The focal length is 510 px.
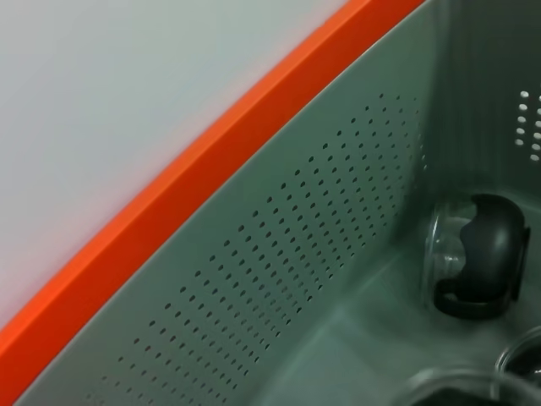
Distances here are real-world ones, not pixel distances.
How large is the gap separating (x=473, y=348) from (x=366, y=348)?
0.065 metres

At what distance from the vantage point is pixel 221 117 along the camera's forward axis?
0.724 ft

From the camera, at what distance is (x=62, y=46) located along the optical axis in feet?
0.536

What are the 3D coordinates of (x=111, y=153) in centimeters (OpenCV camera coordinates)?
(-5.8, -2.0, 19.4)

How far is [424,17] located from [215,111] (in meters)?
0.119

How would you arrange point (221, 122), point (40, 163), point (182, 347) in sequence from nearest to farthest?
point (40, 163) → point (221, 122) → point (182, 347)

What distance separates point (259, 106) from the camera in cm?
22.2

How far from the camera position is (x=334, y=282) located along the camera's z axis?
1.120 ft

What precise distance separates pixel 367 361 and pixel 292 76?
200 millimetres

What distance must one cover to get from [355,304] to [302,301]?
0.050m

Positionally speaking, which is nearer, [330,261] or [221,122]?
[221,122]

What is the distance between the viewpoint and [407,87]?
0.276 meters

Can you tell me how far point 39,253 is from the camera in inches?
7.69

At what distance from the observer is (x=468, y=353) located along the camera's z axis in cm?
31.6

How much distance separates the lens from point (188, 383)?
28.4 cm

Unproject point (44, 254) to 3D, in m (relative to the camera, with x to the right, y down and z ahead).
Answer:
(-0.084, 0.018, 0.197)

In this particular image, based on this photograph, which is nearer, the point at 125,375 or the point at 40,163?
the point at 40,163

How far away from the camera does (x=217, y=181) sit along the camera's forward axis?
0.227m

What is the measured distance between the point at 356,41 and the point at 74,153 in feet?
0.445

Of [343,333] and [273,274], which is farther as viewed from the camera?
[343,333]

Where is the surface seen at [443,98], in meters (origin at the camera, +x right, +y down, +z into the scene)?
(0.103, -0.062, 0.300)

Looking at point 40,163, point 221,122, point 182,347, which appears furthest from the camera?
point 182,347

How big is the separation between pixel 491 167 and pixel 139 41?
0.247m
